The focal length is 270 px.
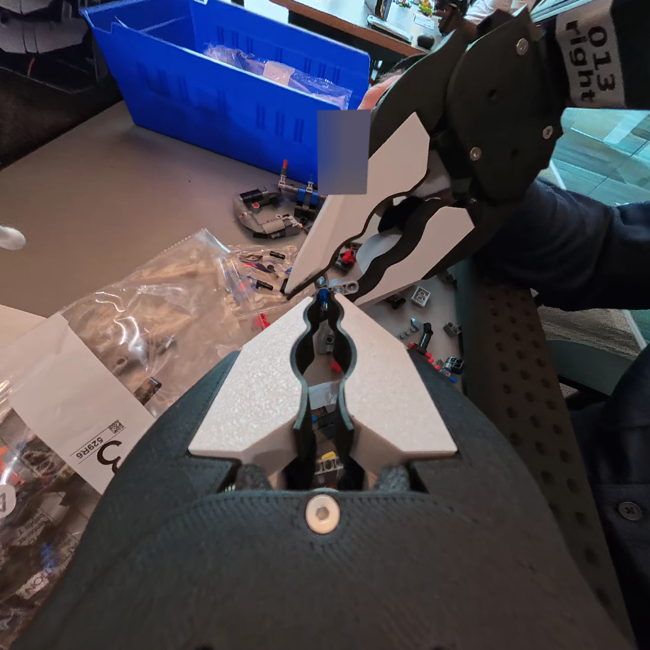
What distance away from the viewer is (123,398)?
0.523 ft

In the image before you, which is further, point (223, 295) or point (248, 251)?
point (248, 251)

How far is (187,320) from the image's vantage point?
7.27 inches

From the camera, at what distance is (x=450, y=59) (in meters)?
0.12

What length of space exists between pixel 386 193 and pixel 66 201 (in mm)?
330

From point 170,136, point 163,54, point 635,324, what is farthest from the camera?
point 635,324

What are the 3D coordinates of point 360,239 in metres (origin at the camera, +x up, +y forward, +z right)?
(0.106, 0.338, 0.044)

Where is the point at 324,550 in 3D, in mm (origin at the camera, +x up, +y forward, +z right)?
(-37, 45, 0)

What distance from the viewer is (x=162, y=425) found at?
0.227 feet

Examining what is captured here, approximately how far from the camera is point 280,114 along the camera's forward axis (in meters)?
0.31

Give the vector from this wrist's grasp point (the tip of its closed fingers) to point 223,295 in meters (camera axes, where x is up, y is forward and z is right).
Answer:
(0.006, 0.046, -0.073)

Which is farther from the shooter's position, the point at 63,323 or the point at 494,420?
the point at 494,420

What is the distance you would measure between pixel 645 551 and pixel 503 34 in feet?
1.17

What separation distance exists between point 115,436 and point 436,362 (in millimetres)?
257

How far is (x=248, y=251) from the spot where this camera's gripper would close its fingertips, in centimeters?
17.2

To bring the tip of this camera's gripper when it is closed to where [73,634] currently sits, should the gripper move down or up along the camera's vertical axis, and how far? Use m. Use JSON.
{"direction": "down", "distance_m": 0.058}

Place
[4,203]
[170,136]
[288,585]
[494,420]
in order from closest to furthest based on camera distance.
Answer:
[288,585] → [494,420] → [4,203] → [170,136]

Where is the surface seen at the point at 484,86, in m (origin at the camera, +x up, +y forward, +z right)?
(0.107, 0.122, 0.071)

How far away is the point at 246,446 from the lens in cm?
6.4

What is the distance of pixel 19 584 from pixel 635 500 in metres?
0.41

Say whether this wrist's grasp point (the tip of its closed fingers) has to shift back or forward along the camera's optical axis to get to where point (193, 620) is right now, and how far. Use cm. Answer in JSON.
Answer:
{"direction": "back", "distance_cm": 11.3}

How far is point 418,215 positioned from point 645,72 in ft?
0.28

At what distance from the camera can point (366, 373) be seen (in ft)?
0.28

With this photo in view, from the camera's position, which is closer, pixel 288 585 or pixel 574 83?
pixel 288 585

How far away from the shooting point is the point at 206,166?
0.35 m

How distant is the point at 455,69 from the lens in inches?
4.63

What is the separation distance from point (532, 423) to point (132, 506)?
28.1 centimetres
